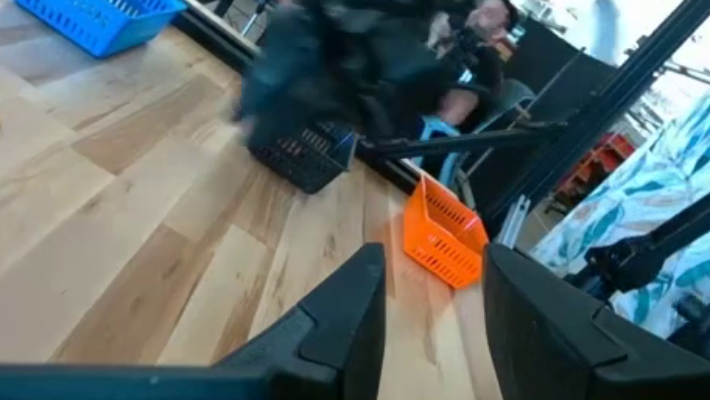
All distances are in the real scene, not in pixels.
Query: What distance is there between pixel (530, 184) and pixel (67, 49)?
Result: roughly 62 centimeters
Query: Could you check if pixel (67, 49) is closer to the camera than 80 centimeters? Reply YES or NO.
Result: YES
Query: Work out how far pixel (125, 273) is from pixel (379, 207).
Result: roughly 39 centimeters
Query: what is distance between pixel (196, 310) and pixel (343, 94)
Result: roughly 18 centimeters
